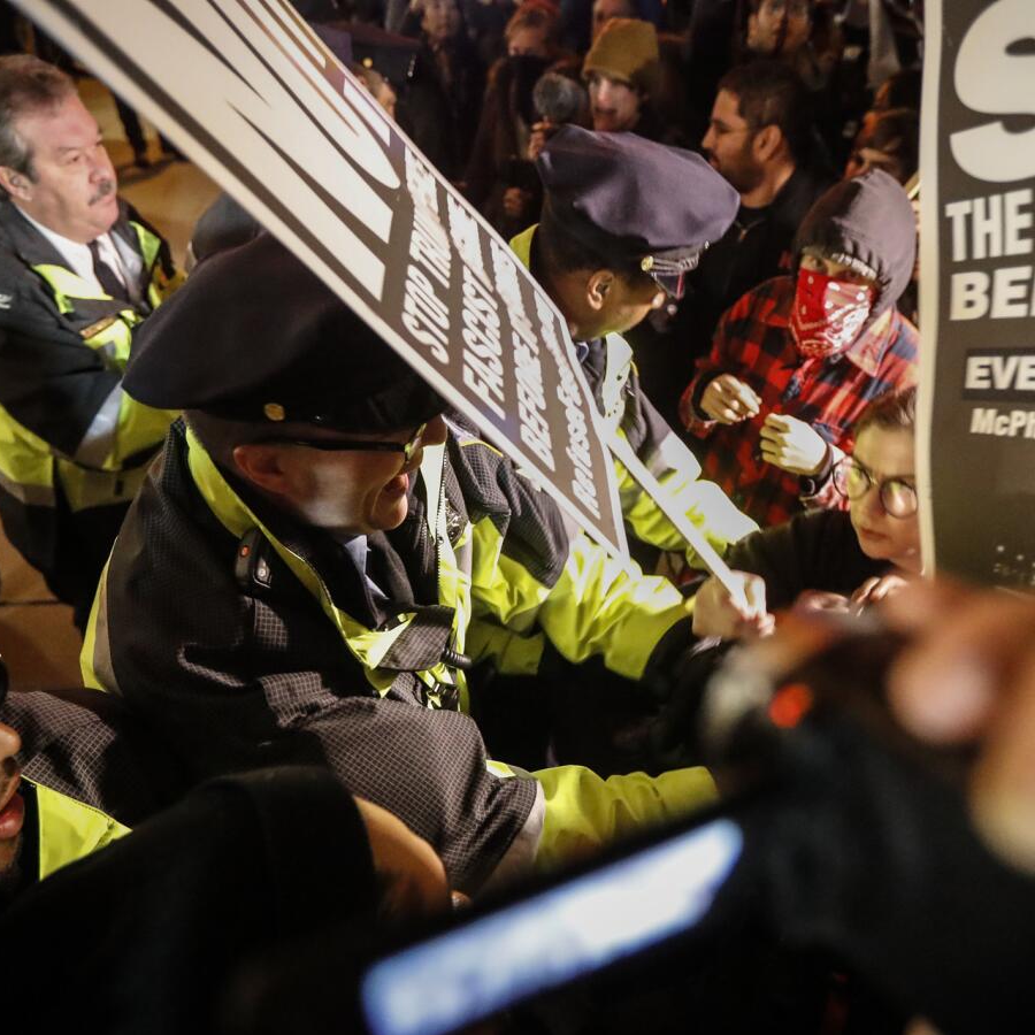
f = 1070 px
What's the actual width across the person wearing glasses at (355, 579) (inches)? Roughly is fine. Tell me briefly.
About 16 inches.
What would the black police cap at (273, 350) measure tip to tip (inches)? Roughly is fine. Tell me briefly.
10 inches.
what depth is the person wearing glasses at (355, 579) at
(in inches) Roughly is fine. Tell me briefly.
Somewhere near 40 inches.
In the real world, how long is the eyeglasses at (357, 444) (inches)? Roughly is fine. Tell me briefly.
Looks like 6 inches.
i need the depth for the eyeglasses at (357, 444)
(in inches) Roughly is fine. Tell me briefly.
37 inches.
